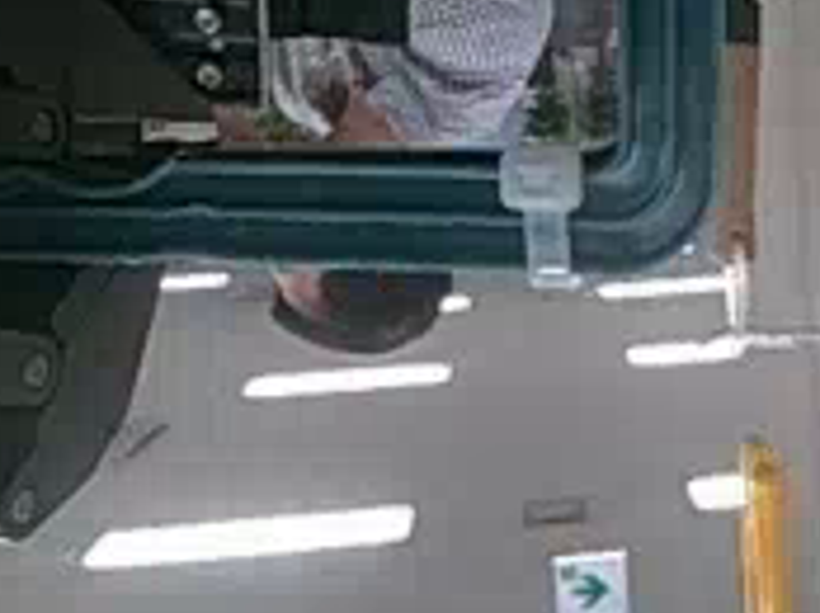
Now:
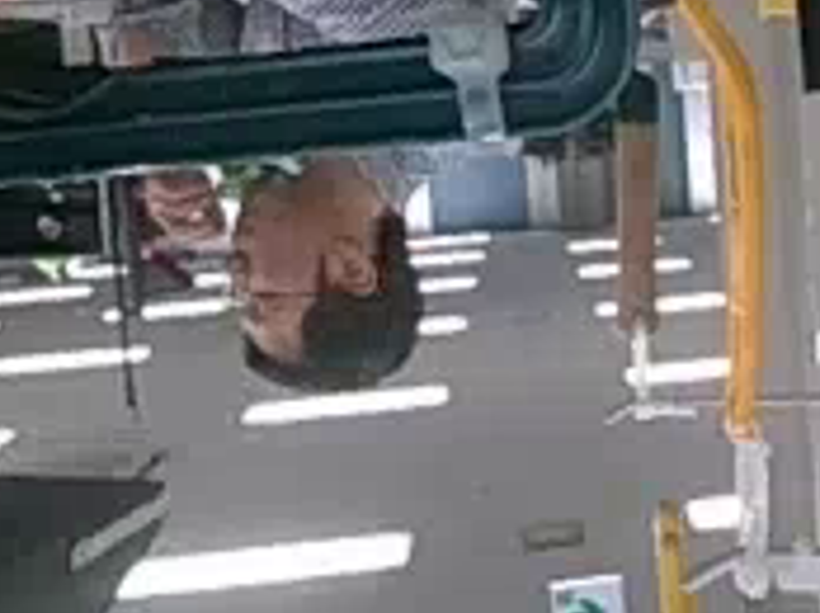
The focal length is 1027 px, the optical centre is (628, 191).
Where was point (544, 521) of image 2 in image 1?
[548, 497]
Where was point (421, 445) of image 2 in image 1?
[427, 422]
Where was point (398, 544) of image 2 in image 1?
[400, 518]
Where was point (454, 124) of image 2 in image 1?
moved
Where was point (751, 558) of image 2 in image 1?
out of view
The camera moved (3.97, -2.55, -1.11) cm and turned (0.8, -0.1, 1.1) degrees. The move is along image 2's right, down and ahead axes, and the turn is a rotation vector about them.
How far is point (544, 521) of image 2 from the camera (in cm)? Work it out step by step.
In image 1: (548, 497)
Lens distortion: small
Without the rotation = (548, 497) rotated by (-0.8, 0.1, -1.1) degrees = (556, 514)
Shift in x = 556 - 544 = 12 px
Pixels from centre = 556 - 628 = -72 px
Depth = (focal length × move right - pixels from centre × move ahead) / shift = (1027 × 3.97 - (-72) × (-1.11)) / 12 = (4077.19 - 79.92) / 12 = 3997.27 / 12 = 333.1 cm
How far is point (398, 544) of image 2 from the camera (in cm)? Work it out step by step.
In image 1: (400, 518)
Lens distortion: small
Without the rotation = (400, 518) rotated by (-0.8, 0.1, -1.1) degrees = (407, 538)
Shift in x = 407 - 398 = 9 px, too small to triangulate
Depth ≈ 327.4 cm
